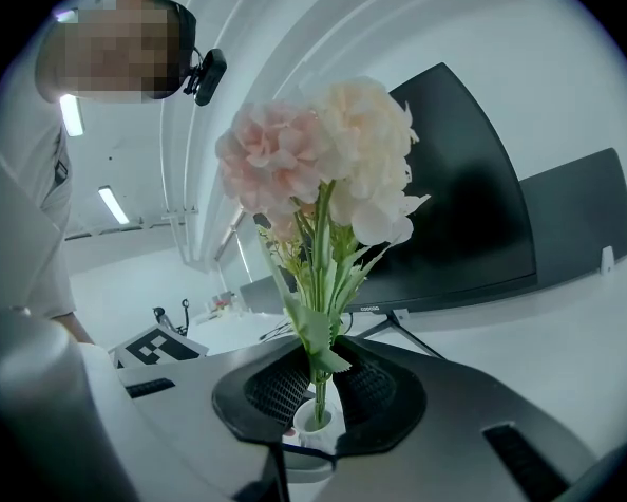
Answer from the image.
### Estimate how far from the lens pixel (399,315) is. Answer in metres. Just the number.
0.375

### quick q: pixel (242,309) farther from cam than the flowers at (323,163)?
yes

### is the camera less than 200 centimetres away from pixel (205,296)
no

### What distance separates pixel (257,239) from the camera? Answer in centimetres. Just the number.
145.5

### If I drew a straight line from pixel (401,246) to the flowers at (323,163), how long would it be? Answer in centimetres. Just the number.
23.3

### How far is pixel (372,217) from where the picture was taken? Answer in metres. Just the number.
0.079

